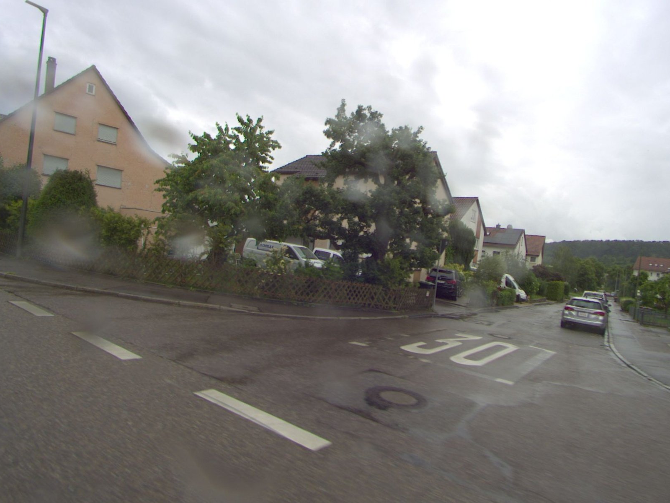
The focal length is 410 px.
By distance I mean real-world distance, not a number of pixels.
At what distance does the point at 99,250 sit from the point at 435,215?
1167 cm

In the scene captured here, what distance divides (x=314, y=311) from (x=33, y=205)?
11058 mm

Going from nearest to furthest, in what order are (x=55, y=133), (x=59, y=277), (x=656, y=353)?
(x=59, y=277)
(x=656, y=353)
(x=55, y=133)

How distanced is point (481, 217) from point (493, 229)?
18.8 metres

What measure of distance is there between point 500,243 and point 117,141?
50.4 m

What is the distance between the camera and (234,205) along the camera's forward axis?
14287mm

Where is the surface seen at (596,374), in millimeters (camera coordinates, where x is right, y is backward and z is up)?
(5459, -8408, -2476)

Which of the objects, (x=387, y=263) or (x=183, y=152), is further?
(x=183, y=152)

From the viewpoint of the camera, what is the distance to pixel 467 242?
33.7 m

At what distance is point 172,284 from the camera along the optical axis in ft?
42.5

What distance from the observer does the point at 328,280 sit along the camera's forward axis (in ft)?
44.3

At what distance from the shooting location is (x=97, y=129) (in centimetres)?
2677

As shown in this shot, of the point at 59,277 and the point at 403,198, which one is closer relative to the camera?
the point at 59,277

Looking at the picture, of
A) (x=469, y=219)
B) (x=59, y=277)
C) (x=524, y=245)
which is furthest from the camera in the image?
(x=524, y=245)

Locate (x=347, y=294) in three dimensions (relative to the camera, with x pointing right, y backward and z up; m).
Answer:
(0.44, -14.03, -1.41)

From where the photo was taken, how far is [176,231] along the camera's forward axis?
40.8ft

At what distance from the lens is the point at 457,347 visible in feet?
30.1

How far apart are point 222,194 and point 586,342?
14.1 metres

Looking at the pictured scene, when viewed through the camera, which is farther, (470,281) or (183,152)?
(470,281)

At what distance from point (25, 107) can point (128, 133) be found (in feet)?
17.8

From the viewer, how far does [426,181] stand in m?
15.6

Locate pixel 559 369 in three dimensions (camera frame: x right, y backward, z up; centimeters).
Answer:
(461, -829, -233)

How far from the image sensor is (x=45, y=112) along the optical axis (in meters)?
25.1
